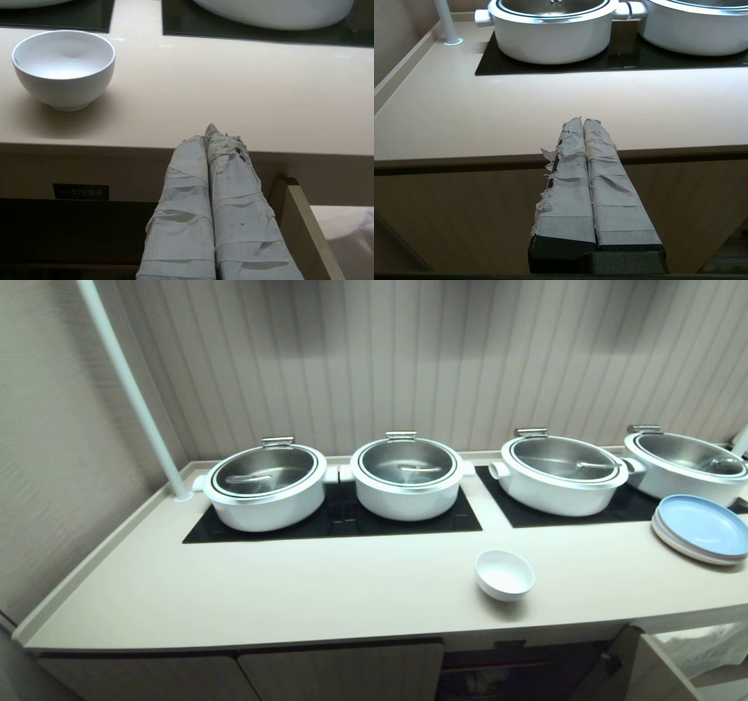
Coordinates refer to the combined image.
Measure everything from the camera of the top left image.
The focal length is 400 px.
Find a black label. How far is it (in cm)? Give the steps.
Location: (80, 192)
Edge pixels: (53, 191), (108, 193)
Span in pixels = √((108 − 53)² + (193 − 191)²) = 55 px
True span ≈ 6.8 cm
Distance from the camera = focal length × true span / span in pixels = 400 × 6.8 / 55 = 49.5 cm
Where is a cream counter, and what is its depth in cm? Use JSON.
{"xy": [271, 105], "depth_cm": 51.8}
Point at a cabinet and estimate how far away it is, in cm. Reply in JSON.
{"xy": [55, 252], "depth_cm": 79.5}
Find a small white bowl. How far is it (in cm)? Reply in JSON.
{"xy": [64, 68], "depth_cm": 50.4}
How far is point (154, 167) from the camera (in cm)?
45.9
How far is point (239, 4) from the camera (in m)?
0.646
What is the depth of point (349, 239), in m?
0.752
